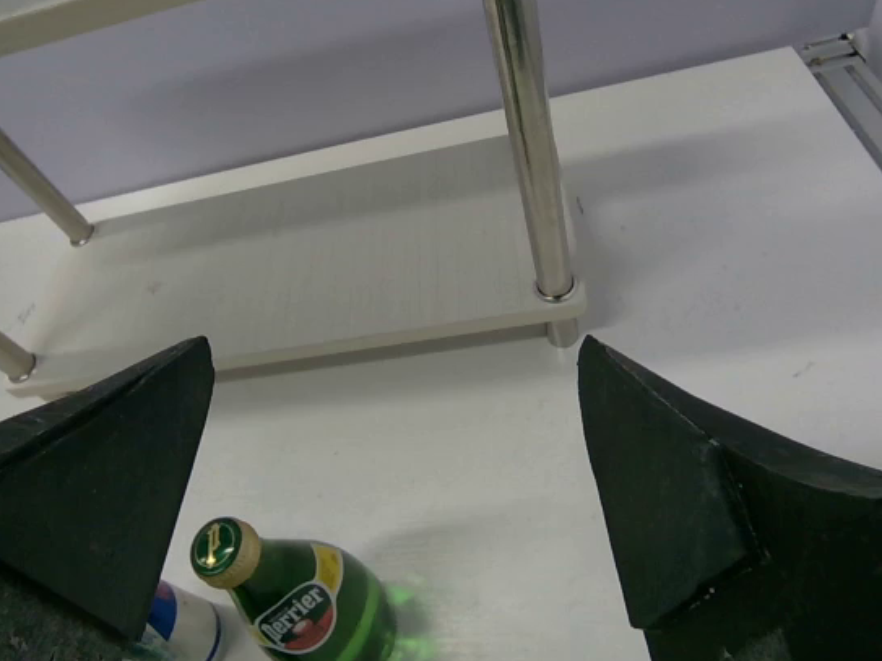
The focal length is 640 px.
how far left or right do the fingers have to go to be in line with the green Perrier bottle
Answer in cm. Round it. left by 4 centimetres
